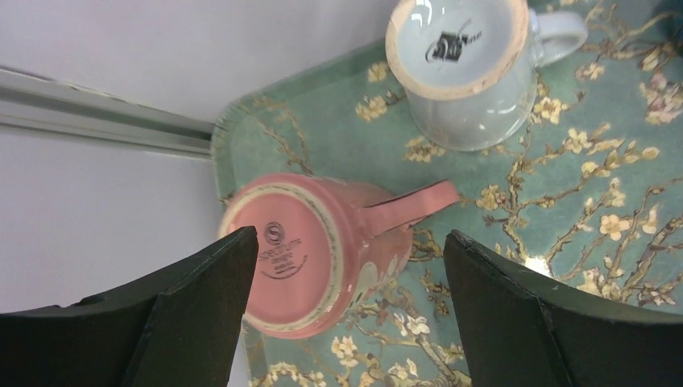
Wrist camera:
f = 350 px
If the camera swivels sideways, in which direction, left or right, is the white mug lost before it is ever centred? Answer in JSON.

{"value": "left"}

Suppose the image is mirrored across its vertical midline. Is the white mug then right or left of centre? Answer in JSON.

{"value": "left"}

